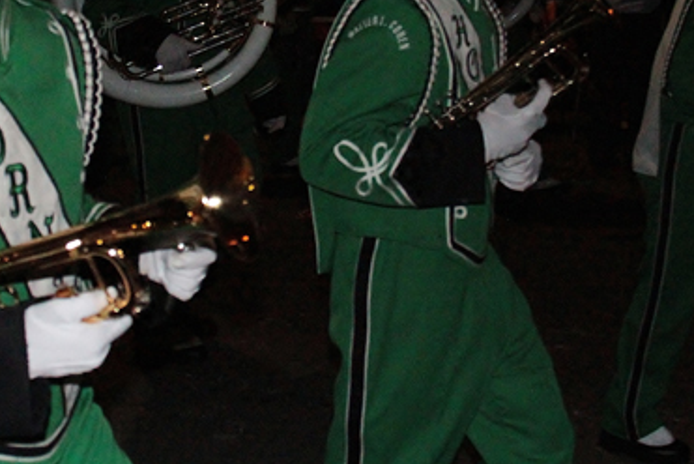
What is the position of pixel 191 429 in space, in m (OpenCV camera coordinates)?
(-0.60, 0.76, 5.38)

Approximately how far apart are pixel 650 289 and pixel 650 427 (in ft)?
1.64

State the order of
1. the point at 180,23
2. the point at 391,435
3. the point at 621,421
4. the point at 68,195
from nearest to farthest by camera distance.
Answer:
the point at 68,195
the point at 391,435
the point at 621,421
the point at 180,23

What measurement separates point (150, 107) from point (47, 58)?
3.45 m

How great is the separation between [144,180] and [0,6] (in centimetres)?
368

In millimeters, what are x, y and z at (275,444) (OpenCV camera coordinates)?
(-267, 791, 5216)

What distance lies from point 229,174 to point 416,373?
1380 mm

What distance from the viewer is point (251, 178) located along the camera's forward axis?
206cm

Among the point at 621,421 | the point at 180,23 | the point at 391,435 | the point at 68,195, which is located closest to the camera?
the point at 68,195

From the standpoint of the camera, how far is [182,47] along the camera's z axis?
18.9 ft

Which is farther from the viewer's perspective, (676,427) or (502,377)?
(676,427)

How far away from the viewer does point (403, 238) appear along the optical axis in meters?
3.28

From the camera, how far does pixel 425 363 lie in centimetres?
330

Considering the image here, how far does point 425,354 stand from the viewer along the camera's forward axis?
3.30 m

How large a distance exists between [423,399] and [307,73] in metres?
7.85

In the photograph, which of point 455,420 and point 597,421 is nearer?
point 455,420

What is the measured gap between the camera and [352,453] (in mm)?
3334

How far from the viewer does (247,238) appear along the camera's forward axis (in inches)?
81.8

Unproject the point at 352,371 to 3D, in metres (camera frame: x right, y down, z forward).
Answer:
(0.01, 0.33, 3.33)

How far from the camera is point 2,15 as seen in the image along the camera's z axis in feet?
7.48

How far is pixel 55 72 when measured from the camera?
2.35 m

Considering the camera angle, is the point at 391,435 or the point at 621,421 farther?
the point at 621,421

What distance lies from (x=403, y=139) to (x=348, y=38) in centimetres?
32
